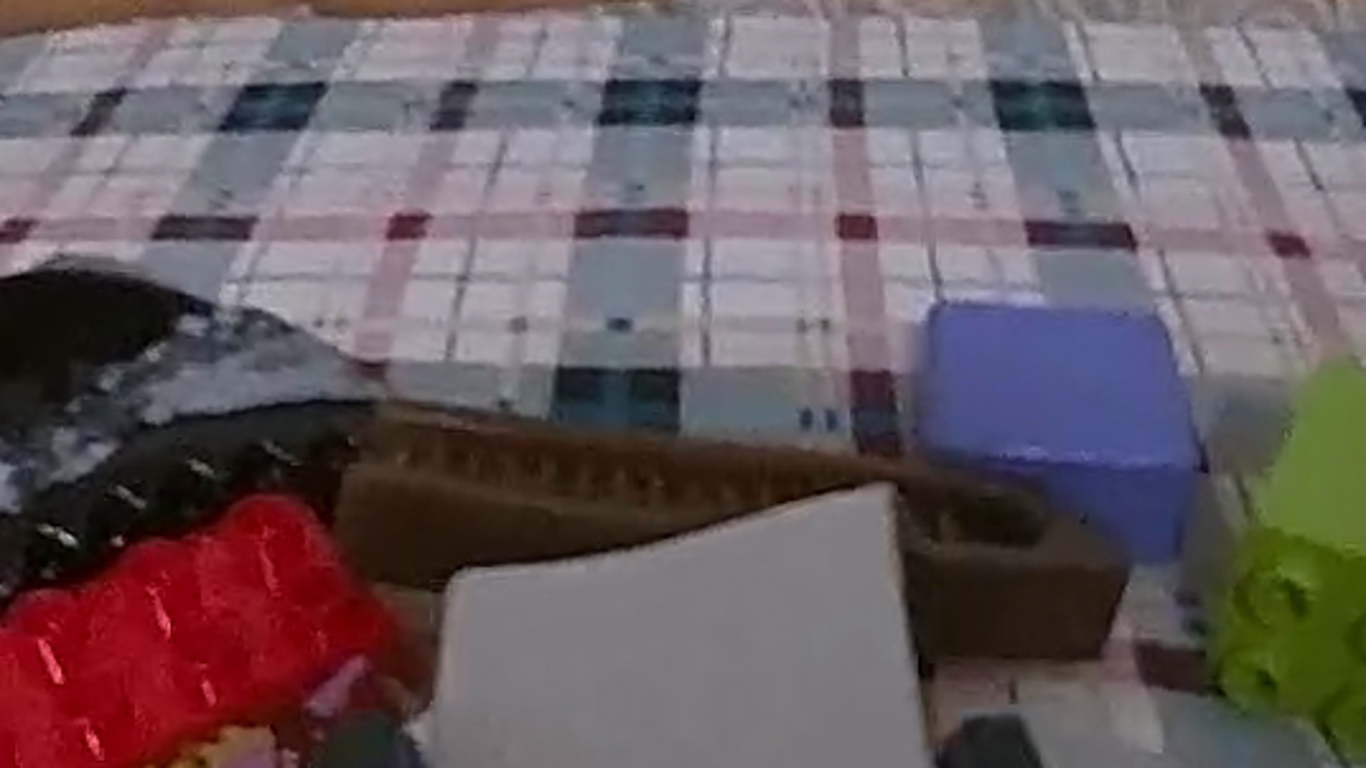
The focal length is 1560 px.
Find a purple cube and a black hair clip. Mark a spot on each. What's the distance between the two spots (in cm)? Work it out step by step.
Purple cube: pixel (1059, 410), depth ~ 22.0 cm
Black hair clip: pixel (128, 382), depth ~ 21.2 cm
Offset across the image ~ 13.3 cm
Depth offset = 22.0 - 21.2 = 0.8 cm
Distance = sqrt(offset across the image**2 + depth offset**2) = sqrt(13.3**2 + 0.8**2) = 13.3 cm
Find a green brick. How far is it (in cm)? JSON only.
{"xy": [1362, 560], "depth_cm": 17.7}
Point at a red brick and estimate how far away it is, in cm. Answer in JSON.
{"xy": [143, 677], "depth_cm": 18.1}
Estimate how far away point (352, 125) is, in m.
0.333
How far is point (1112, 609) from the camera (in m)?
0.197
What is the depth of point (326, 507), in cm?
20.7
